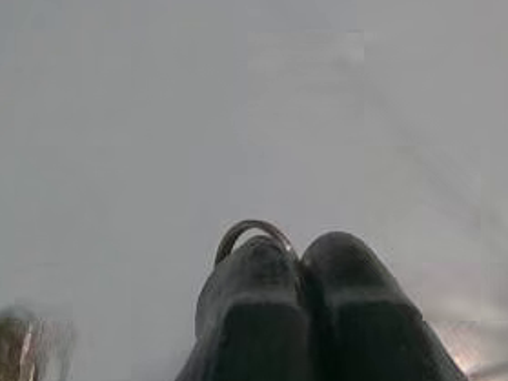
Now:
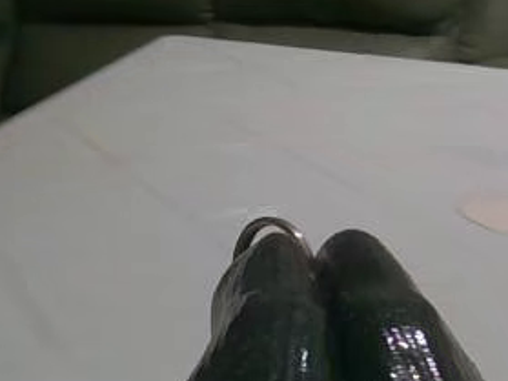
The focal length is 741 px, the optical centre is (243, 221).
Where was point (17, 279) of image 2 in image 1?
out of view
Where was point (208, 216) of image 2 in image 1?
out of view
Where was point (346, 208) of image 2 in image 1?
out of view
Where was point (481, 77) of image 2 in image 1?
out of view
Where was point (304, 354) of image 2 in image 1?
on the gripper
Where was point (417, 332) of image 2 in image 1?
on the gripper
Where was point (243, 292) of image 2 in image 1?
on the gripper
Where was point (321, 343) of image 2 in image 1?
on the gripper
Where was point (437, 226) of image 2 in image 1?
out of view
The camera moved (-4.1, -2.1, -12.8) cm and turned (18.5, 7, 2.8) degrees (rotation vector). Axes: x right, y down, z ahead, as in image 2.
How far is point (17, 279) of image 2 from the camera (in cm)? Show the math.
In image 1: out of view, so can't triangulate
Depth ~ 37.1 cm
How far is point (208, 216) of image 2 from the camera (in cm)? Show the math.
In image 1: out of view, so can't triangulate
Depth ~ 44.0 cm
